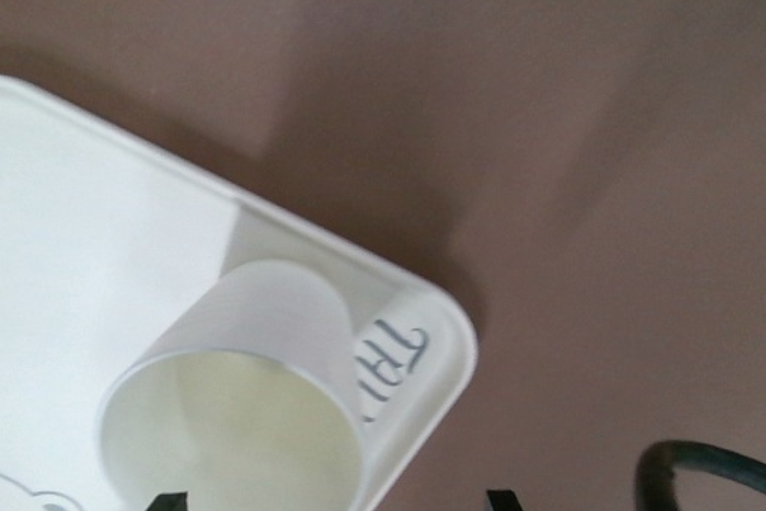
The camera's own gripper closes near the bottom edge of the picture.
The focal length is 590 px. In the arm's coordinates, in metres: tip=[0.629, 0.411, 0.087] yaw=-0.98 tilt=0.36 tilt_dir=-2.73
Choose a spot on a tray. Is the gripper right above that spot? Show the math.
Tray: at (55, 240)
Spot straight below the gripper: (340, 478)
Error right in the picture: about -0.116 m
Error up in the picture: about 0.046 m
Picture right, in the arm's axes = (cos(yaw), sin(yaw)) = (cos(-0.98), sin(-0.98)) = (0.557, -0.830)
Picture up, in the arm's axes = (-sin(yaw), cos(yaw)) = (0.830, 0.557)
Move = error right * picture right + error up * picture up = -0.116 * (0.557, -0.830) + 0.046 * (0.830, 0.557) = (-0.026, 0.122) m
New position = tip + move = (0.629, 0.411) + (-0.026, 0.122) = (0.603, 0.533) m
Length of the move = sqrt((-0.026)^2 + 0.122^2) = 0.125 m
Lined up (within 0.02 m)? 0.125 >= 0.02, so no
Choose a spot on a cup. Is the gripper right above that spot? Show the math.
Cup: at (235, 413)
Spot straight below the gripper: (340, 478)
Error right in the picture: about -0.041 m
Error up in the picture: about -0.005 m (measured parallel to the ground, though from here the point appears above the landing spot)
Picture right, in the arm's axes = (cos(yaw), sin(yaw)) = (cos(-0.98), sin(-0.98)) = (0.557, -0.830)
Picture up, in the arm's axes = (-sin(yaw), cos(yaw)) = (0.830, 0.557)
Move = error right * picture right + error up * picture up = -0.041 * (0.557, -0.830) + (-0.005) * (0.830, 0.557) = (-0.027, 0.031) m
New position = tip + move = (0.629, 0.411) + (-0.027, 0.031) = (0.602, 0.442) m
Length of the move = sqrt((-0.027)^2 + 0.031^2) = 0.041 m
Lined up (within 0.02 m)? 0.041 >= 0.02, so no
